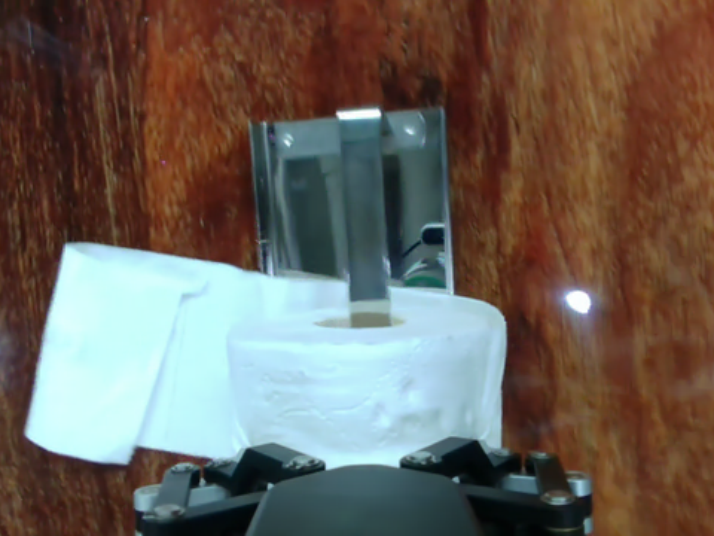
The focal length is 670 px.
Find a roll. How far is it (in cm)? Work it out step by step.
Pixel: (365, 371)
Opposite edges: (229, 369), (501, 381)
Apparent span = √((501 - 229)² + (381 - 369)²) = 272 px
Physical span ≈ 9.5 cm
Depth = focal length × physical span / apparent span = 670 × 9.5 / 272 = 23.4 cm
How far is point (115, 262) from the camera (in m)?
0.362
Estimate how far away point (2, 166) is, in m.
0.365
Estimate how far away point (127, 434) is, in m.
0.369
